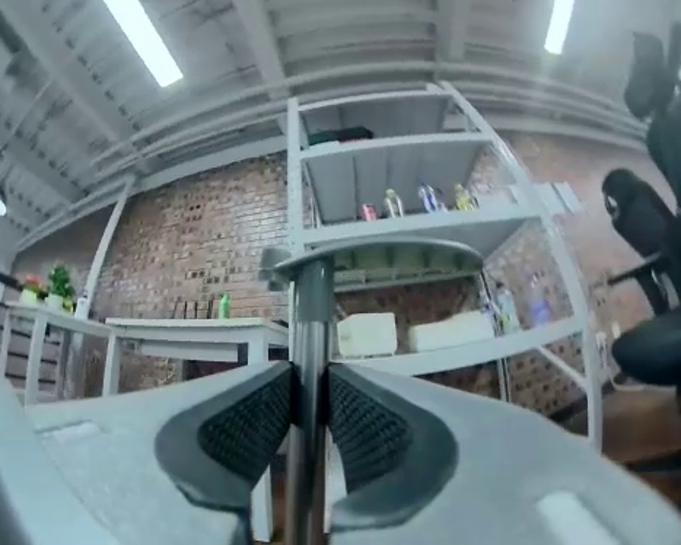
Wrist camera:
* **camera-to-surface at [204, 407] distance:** 5.9 cm
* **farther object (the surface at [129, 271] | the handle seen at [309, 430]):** the surface at [129, 271]
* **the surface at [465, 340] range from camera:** 65.0 cm
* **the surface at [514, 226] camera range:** 78.0 cm
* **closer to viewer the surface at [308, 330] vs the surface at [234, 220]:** the surface at [308, 330]
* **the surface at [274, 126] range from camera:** 196.0 cm
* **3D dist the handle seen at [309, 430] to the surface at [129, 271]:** 226.7 cm
